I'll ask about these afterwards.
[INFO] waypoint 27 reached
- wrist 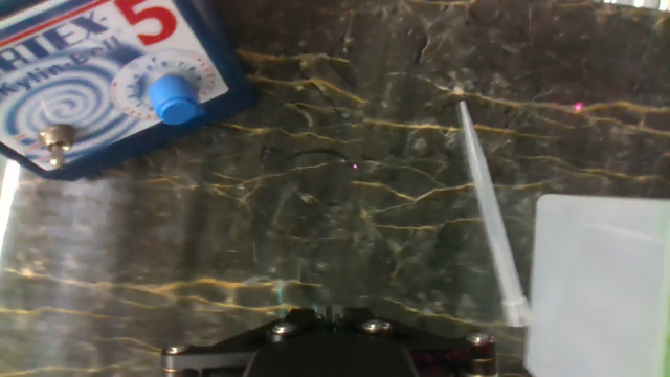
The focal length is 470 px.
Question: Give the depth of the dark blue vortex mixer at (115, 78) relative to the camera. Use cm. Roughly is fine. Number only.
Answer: 22

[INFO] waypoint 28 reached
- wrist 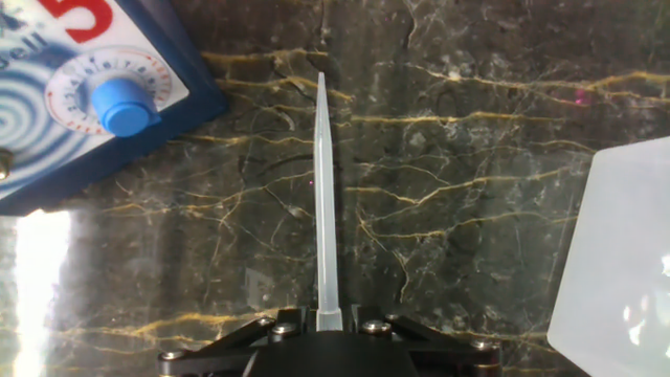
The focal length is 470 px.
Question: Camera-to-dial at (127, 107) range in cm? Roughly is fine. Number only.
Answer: 19

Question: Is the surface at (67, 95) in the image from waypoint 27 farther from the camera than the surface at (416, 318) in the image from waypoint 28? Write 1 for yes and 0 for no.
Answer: 0

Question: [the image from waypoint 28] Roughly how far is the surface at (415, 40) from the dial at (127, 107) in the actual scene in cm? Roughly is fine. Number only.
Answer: 17

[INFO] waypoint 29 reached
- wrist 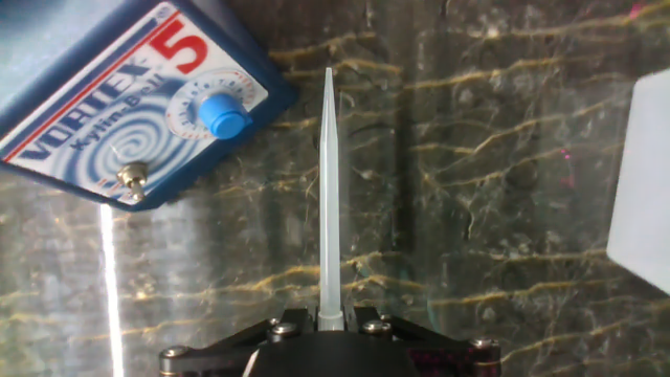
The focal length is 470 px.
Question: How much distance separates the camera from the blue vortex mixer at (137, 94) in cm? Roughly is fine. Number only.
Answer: 22

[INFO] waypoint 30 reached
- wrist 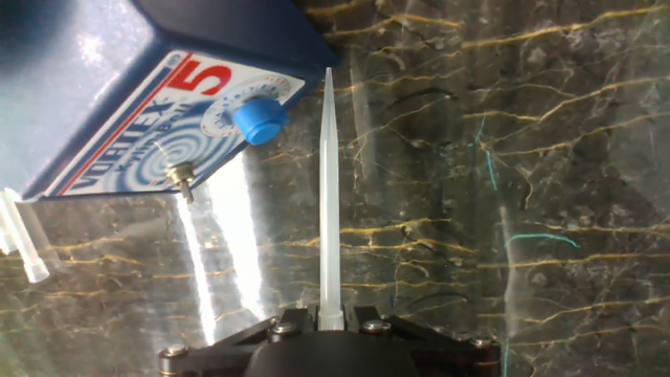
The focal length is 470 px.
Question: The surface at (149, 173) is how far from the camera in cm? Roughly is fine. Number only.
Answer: 25

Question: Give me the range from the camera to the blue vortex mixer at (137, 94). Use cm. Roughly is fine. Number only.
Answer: 18

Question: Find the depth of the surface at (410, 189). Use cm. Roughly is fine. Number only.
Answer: 31

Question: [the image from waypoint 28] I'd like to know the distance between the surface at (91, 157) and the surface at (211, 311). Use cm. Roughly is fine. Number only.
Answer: 11

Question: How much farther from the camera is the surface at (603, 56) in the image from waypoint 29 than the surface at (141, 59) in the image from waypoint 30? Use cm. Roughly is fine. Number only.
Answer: 13

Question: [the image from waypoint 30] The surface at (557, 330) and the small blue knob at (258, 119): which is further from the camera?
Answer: surface at (557, 330)

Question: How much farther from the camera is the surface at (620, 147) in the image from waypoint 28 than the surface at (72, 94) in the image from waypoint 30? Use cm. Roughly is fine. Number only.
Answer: 8

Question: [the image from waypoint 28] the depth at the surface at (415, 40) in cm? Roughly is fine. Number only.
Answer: 28

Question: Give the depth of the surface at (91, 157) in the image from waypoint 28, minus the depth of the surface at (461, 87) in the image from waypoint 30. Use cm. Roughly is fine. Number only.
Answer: -5

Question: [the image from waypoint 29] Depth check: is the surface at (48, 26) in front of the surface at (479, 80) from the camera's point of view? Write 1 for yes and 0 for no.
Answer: 1

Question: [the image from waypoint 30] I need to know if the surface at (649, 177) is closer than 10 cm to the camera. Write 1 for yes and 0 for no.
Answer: 0

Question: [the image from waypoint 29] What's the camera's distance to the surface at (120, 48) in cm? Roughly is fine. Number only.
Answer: 20

